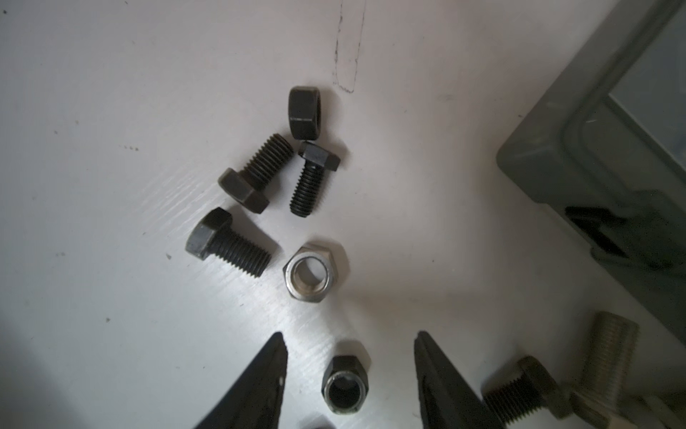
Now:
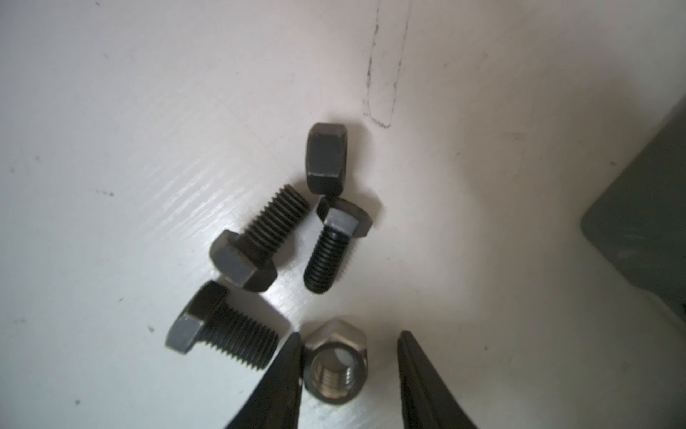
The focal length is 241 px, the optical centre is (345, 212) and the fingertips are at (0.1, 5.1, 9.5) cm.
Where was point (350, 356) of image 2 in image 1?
[320, 266]
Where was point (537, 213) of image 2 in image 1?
[464, 155]
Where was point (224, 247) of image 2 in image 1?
[229, 174]
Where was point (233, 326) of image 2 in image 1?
[236, 241]
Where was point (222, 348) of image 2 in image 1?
[228, 258]
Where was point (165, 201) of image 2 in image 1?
[179, 153]
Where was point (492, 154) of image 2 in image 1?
[430, 111]
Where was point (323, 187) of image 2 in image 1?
[302, 132]
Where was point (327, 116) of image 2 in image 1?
[305, 84]
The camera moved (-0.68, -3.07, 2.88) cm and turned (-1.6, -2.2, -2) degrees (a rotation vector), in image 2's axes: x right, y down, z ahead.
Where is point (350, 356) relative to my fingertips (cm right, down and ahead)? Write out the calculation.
Match in image 1: (320, 266)
Lens distortion: small
With the camera's turn undone = (320, 266) rotated by (1.6, 2.2, 2) degrees = (328, 258)
Parallax in y = 258 − 356 = -98 px
Pixels from centre = 258 − 212 = 46 px
Depth = (focal length × move down − pixels from centre × move ahead) ÷ parallax = (241 × (-3.07) − 46 × 2.88) ÷ (-98) = (-739.87 − 132.48) ÷ (-98) = -872.35 ÷ (-98) = 8.9 cm
Right of the camera ≈ 0.2 cm
Down from the camera ≈ 5.0 cm
From the fingertips = (right, down, depth) − fingertips = (0.2, 5.0, 8.9) − (0.1, 5.1, 9.5) = (0.1, -0.1, -0.6) cm
Is that point where the fingertips would close? yes
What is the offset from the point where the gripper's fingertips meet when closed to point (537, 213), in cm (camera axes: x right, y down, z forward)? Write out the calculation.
Match in image 1: (464, 155)
Lens distortion: small, but non-square pixels can throw off triangulation
Depth ≈ 9.7 cm
Right of the camera = (x − centre x) × depth ÷ focal length = (537 − 345) × 9.7 ÷ 241 = 7.7 cm
Down from the camera = (y − centre y) × depth ÷ focal length = (213 − 212) × 9.7 ÷ 241 = 0.0 cm
From the fingertips = (right, down, depth) − fingertips = (7.7, 0.0, 9.7) − (0.1, 5.1, 9.5) = (7.6, -5.1, 0.2) cm
Is that point where the fingertips would close? no
